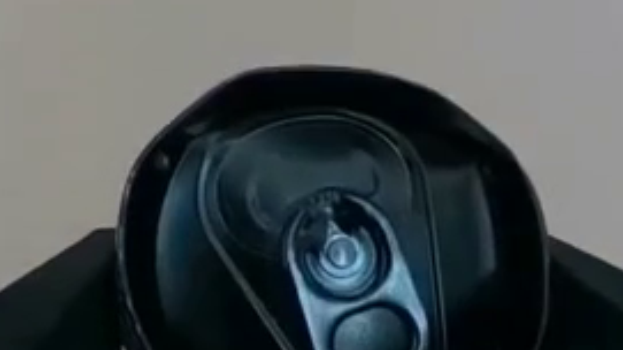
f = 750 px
larger camera distance the spot at (21, 233) or the spot at (371, 339) ... the spot at (21, 233)
the spot at (401, 203) depth (from camera) ... 3.9 in
the spot at (339, 201) depth (from camera) ... 3.9 in
depth to the spot at (504, 249) ... 4.0 in
lens-to-spot at (341, 31) distance ... 11.1 in
straight-line distance the spot at (371, 339) to the spot at (504, 249) ... 0.9 in
point-to-point distance the spot at (125, 330)–the spot at (341, 31) ... 8.1 in
